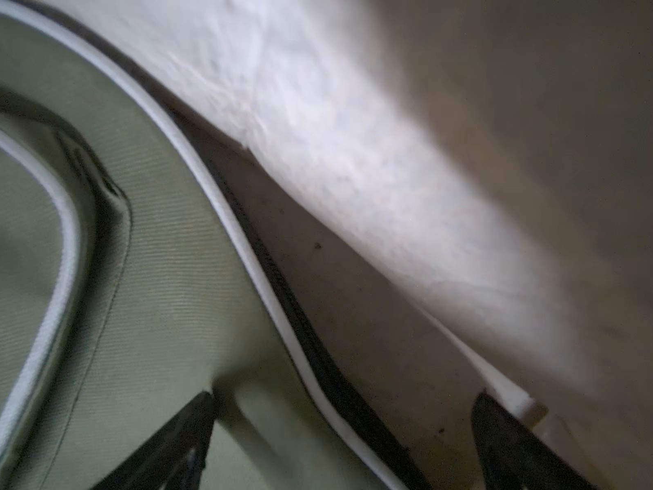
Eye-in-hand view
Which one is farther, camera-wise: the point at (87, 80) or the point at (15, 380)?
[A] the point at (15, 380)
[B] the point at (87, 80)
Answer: A
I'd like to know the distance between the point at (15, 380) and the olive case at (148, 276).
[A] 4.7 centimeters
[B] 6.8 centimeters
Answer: B
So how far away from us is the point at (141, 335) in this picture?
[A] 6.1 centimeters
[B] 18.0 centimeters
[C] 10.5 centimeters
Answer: C
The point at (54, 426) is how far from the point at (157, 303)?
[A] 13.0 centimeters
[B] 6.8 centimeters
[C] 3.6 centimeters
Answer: B
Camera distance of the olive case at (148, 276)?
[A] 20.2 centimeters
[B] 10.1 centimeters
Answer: B
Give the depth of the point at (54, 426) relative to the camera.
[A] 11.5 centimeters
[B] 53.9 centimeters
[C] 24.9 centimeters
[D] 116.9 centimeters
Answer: A
